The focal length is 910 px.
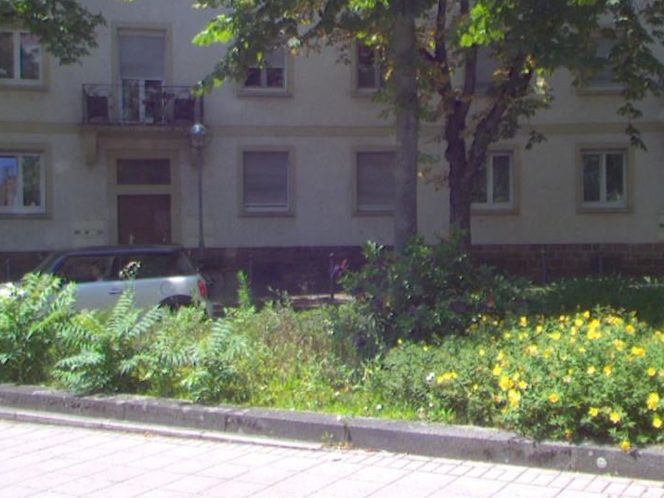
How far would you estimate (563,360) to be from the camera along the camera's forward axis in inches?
219

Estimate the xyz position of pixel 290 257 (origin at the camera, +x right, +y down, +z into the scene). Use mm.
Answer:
(-1093, 237, 24033)

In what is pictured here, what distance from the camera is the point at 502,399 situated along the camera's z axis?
5.60 m

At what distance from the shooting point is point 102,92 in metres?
22.9

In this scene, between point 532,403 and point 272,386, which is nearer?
point 532,403

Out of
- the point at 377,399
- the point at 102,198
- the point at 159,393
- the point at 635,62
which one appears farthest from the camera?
the point at 102,198

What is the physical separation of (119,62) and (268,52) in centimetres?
1489

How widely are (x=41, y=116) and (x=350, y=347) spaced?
17.2 meters

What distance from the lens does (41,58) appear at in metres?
22.7

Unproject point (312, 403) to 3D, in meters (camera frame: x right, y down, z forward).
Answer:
(-0.14, 1.11, 6.82)

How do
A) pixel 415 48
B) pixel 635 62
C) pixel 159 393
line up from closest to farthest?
pixel 159 393, pixel 415 48, pixel 635 62

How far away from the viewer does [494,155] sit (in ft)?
80.6

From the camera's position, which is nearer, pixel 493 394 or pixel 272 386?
pixel 493 394

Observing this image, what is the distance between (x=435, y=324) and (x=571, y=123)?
18.2 m

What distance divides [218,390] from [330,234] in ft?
56.6

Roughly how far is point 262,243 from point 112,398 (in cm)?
1667

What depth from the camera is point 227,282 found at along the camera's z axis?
68.3ft

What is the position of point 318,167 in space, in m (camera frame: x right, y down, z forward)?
(-0.36, -2.06, 24.16)

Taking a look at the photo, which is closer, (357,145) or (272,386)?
(272,386)

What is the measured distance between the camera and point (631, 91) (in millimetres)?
21070

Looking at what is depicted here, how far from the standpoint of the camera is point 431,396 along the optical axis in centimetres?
618

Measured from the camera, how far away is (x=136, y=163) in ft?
77.2

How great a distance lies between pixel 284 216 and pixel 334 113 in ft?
9.73
